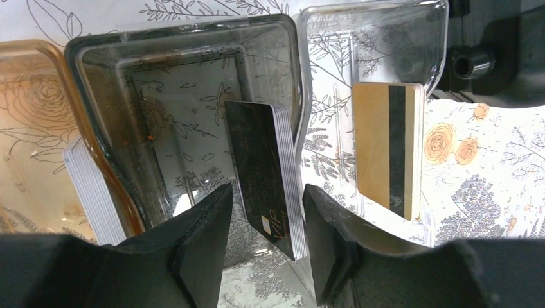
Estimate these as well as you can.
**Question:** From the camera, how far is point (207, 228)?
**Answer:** 0.086 metres from the camera.

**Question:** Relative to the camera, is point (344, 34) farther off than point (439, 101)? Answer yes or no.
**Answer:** no

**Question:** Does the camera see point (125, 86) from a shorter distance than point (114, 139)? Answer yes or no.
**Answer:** no

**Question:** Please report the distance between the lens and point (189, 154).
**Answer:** The depth is 0.170 metres.

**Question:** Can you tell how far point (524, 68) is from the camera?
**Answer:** Its depth is about 0.122 metres.

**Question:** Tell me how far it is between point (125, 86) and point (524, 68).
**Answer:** approx 0.193 metres

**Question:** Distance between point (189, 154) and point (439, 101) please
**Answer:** Around 0.206 metres, point to point.

